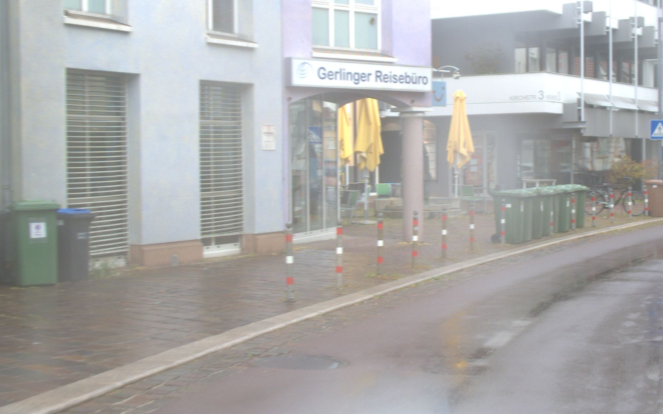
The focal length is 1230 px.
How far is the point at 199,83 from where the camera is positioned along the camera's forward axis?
1870cm

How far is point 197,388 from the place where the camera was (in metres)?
8.69

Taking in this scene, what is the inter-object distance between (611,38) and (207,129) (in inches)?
1300

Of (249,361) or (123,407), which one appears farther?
(249,361)

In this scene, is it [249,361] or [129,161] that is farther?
[129,161]

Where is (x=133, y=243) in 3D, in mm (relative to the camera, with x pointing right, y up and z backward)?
(-2866, -525, -17821)

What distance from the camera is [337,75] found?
860 inches

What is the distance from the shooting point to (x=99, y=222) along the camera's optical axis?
15958mm

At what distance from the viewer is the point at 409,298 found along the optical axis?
588 inches

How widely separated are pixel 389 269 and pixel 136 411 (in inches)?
385

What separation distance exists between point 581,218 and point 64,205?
56.1 feet

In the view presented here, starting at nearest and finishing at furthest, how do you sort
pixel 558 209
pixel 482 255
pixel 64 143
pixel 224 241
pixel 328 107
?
pixel 64 143 → pixel 224 241 → pixel 482 255 → pixel 328 107 → pixel 558 209

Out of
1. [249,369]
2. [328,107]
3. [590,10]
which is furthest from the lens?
[590,10]

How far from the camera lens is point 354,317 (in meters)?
13.0

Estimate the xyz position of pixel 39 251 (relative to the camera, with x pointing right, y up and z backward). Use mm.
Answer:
(-3582, -544, -15079)

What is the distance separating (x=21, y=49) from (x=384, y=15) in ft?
30.4

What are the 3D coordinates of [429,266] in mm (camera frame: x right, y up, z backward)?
(1487, -908, -18681)

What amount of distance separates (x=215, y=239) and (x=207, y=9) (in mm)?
3684

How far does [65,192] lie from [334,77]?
692cm

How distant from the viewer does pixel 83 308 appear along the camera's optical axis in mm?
13047

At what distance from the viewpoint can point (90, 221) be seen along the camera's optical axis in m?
15.8

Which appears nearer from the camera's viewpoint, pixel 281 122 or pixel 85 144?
pixel 85 144

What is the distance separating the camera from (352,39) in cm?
2281
